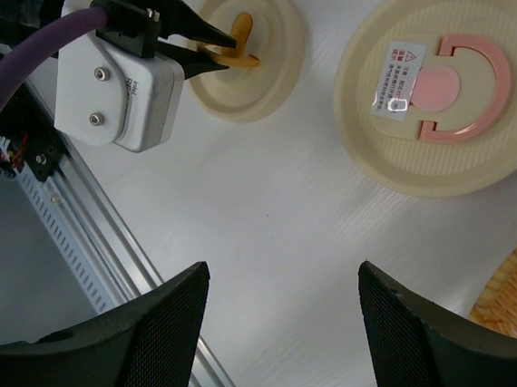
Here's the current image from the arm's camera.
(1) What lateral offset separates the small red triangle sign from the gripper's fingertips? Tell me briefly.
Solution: Just about 68 millimeters to the right.
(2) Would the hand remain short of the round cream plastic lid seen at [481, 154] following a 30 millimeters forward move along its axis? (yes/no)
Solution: yes
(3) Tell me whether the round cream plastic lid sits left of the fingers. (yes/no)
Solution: no
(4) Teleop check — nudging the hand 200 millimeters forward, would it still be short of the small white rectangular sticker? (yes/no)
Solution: no
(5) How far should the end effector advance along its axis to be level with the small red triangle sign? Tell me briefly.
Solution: 107 millimeters ahead.
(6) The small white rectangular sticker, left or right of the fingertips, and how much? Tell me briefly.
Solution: It's 62 millimeters to the right.
